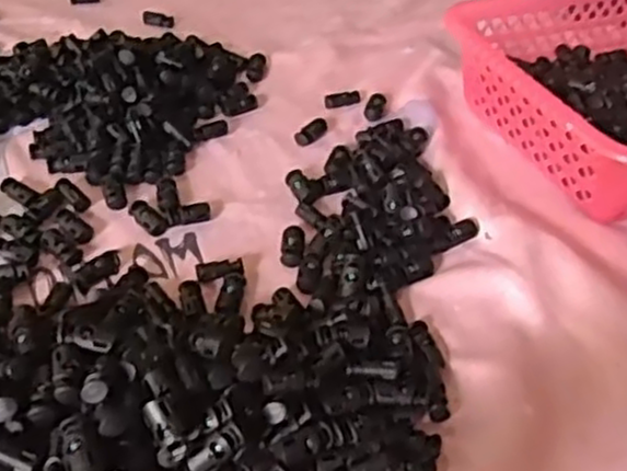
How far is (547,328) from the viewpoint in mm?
454

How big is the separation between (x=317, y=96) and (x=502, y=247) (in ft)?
0.659

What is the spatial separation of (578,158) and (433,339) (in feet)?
0.532

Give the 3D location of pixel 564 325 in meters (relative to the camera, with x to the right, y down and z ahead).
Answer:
(0.137, 0.048, 0.455)

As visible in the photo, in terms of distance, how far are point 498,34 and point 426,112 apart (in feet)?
0.284

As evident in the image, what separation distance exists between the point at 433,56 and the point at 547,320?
0.926 feet

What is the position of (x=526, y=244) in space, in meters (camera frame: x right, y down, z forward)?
(0.126, 0.004, 0.484)

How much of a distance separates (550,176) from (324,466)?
27.0cm

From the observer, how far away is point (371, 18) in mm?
712

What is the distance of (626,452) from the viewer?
0.404m

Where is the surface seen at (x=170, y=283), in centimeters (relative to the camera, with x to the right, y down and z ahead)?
(-8.1, 2.6, 45.3)

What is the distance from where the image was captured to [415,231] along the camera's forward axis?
48.2 centimetres

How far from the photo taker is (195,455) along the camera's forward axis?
35.8cm

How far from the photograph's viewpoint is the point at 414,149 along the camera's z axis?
548 mm

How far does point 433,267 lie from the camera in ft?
1.580

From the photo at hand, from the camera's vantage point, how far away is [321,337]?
415 mm

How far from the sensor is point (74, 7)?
2.212ft

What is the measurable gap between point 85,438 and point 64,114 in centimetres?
28.5
